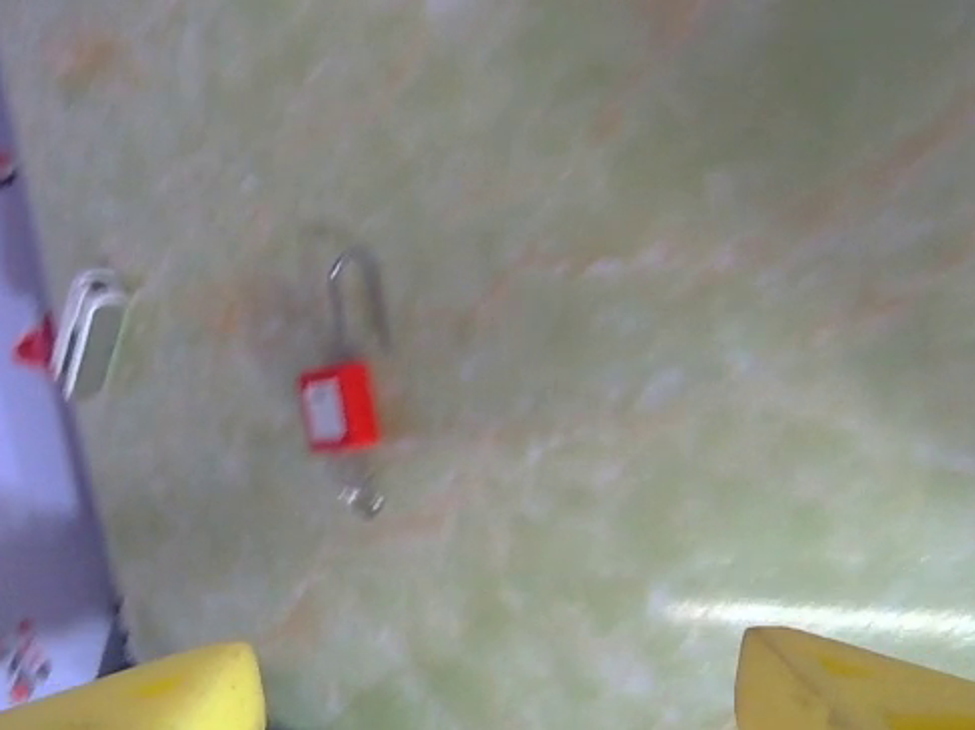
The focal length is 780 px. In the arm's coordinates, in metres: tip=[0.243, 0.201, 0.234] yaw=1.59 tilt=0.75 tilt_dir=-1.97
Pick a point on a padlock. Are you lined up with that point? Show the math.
Padlock: pixel (338, 394)
Where the gripper would land if lowered vertically: (923, 388)
Offset right in the picture ≈ -0.271 m
Offset up in the picture ≈ -0.024 m
Picture right, in the arm's axes = (cos(yaw), sin(yaw)) = (cos(1.59), sin(1.59)) = (-0.019, 1.000)
Picture up, in the arm's axes = (-sin(yaw), cos(yaw)) = (-1.000, -0.019)
Move = offset right · picture right + offset up · picture up = -0.271 · (-0.019, 1.000) + (-0.024) · (-1.000, -0.019) = (0.029, -0.271) m
New position = tip + move = (0.243, 0.201) + (0.029, -0.271) = (0.272, -0.070) m
Length of the move = √(0.029² + (-0.271)²) = 0.273 m
Lined up (within 0.02 m)? 0.273 ≥ 0.02, so no
